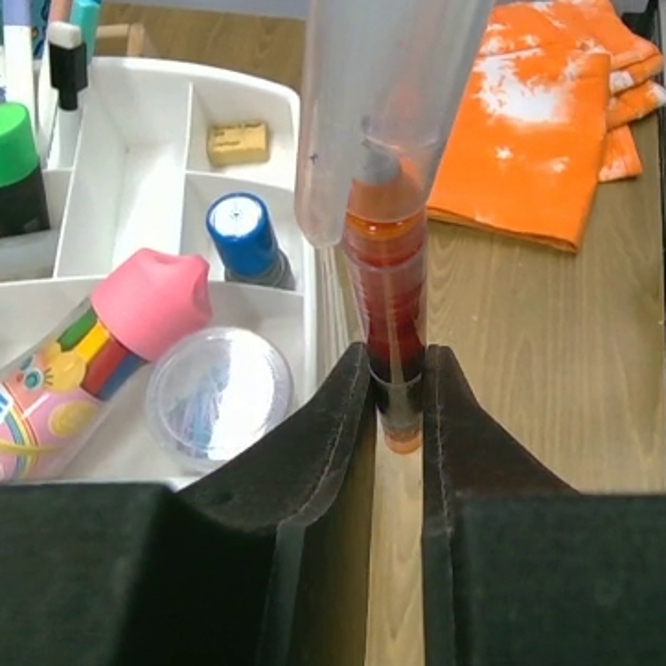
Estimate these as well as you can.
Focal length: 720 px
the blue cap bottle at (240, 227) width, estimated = 2.5 centimeters.
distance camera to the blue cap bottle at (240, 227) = 31.7 centimeters.
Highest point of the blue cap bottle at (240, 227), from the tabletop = 27.0 centimeters.
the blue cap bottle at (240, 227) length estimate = 4.6 centimeters.
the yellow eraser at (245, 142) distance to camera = 40.8 centimeters.
